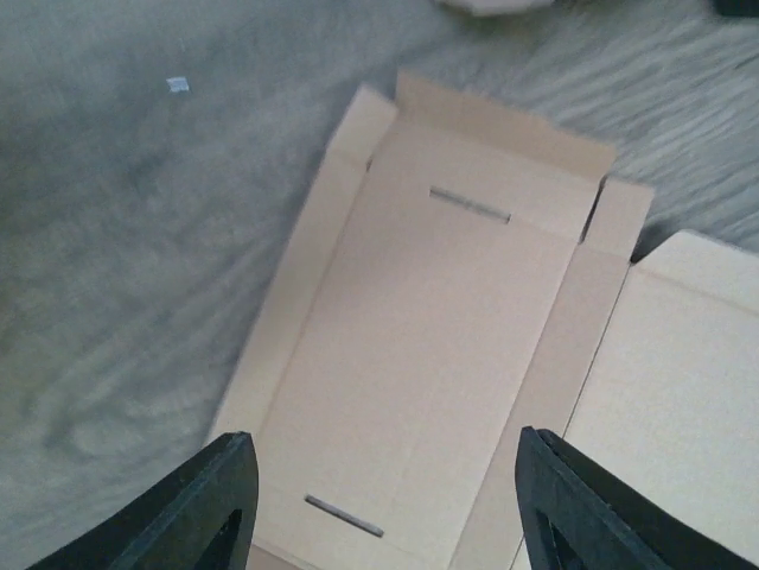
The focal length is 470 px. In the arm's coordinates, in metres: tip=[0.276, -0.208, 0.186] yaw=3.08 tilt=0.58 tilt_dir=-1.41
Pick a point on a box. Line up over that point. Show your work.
Box: at (433, 321)
Going straight down, the gripper lands at: (431, 386)
Offset right in the image: about 0.002 m
Offset up in the image: about 0.038 m
Image right, in the arm's axes = (cos(yaw), sin(yaw)) = (cos(3.08), sin(3.08)) = (-0.998, 0.062)
Image up, in the arm's axes = (-sin(yaw), cos(yaw)) = (-0.062, -0.998)
Move = offset right * image right + offset up * image up = 0.002 * (-0.998, 0.062) + 0.038 * (-0.062, -0.998) = (-0.004, -0.038) m
Target = tip + move = (0.276, -0.208) + (-0.004, -0.038) = (0.272, -0.246) m
Length of the move = sqrt((-0.004)^2 + (-0.038)^2) = 0.038 m
Already lined up (within 0.02 m)? 0.038 >= 0.02, so no
